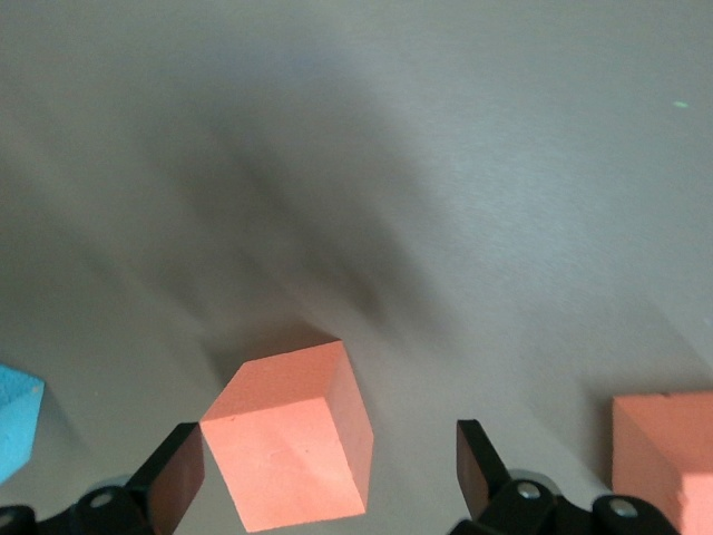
Q1. Work out whether pixel (488, 110) or pixel (437, 483) is the more distant one. Answer in JSON.
A1. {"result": "pixel (437, 483)"}

Q2. Depth check: is pixel (506, 217) in front of pixel (404, 501) from the camera's point of view? Answer in JSON.
A2. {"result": true}

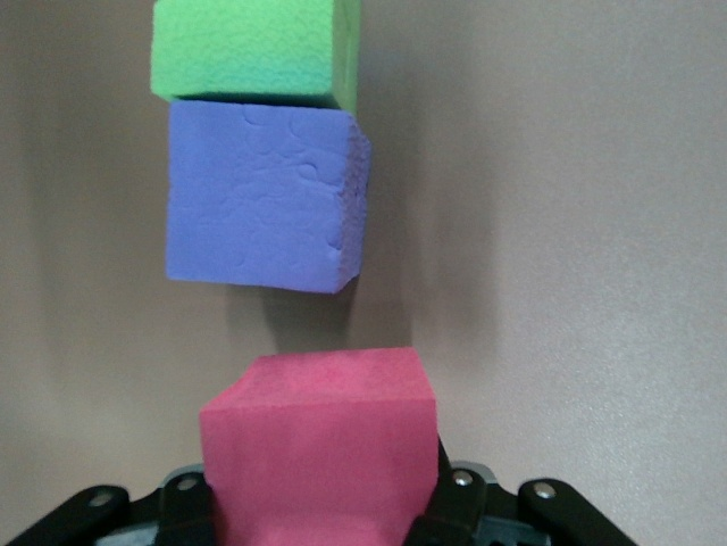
Q3. Work out whether pixel (115, 387) or pixel (393, 503) is the more distant one. Answer in JSON.
A3. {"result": "pixel (115, 387)"}

Q4. Depth check: is pixel (18, 495) in front of pixel (230, 478) from the camera's point of view? Answer in JSON.
A4. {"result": false}

